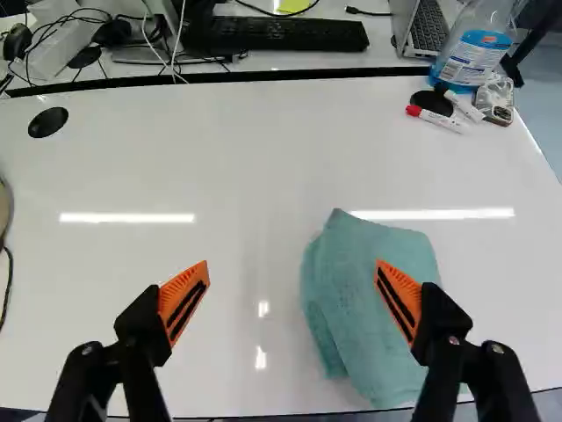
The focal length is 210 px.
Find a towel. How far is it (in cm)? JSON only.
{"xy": [351, 290], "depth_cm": 26.5}
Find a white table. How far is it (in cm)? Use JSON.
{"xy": [238, 168], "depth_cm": 38.0}
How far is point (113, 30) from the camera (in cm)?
47.3
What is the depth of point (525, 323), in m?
0.272
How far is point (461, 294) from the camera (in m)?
0.290
